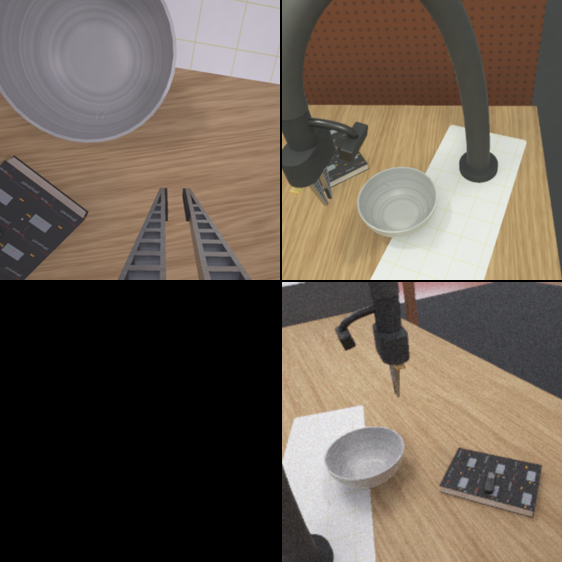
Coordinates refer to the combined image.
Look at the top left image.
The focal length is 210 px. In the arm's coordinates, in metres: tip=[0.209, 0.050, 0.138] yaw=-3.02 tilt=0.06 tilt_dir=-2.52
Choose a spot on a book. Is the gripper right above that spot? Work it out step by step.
Book: pixel (21, 221)
Where the gripper would land: (164, 143)
Error right in the picture ≈ -0.182 m
Error up in the picture ≈ -0.099 m
Picture right, in the arm's axes = (cos(yaw), sin(yaw)) = (cos(-3.02), sin(-3.02)) = (-0.993, -0.121)
Picture up, in the arm's axes = (-sin(yaw), cos(yaw)) = (0.121, -0.993)
Move = error right × picture right + error up × picture up = -0.182 × (-0.993, -0.121) + (-0.099) × (0.121, -0.993) = (0.169, 0.120) m
Target = tip + move = (0.209, 0.050) + (0.169, 0.120) = (0.378, 0.170) m
Length of the move = √(0.169² + 0.120²) = 0.207 m
Lined up (within 0.02 m)? 0.207 ≥ 0.02, so no
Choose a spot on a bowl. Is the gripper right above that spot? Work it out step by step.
Bowl: pixel (81, 59)
Where the gripper would land: (164, 143)
Error right in the picture ≈ -0.097 m
Error up in the picture ≈ 0.100 m
Picture right, in the arm's axes = (cos(yaw), sin(yaw)) = (cos(-3.02), sin(-3.02)) = (-0.993, -0.121)
Picture up, in the arm's axes = (-sin(yaw), cos(yaw)) = (0.121, -0.993)
Move = error right × picture right + error up × picture up = -0.097 × (-0.993, -0.121) + 0.100 × (0.121, -0.993) = (0.108, -0.088) m
Target = tip + move = (0.209, 0.050) + (0.108, -0.088) = (0.317, -0.038) m
Length of the move = √(0.108² + (-0.088)²) = 0.139 m
Lined up (within 0.02 m)? 0.139 ≥ 0.02, so no
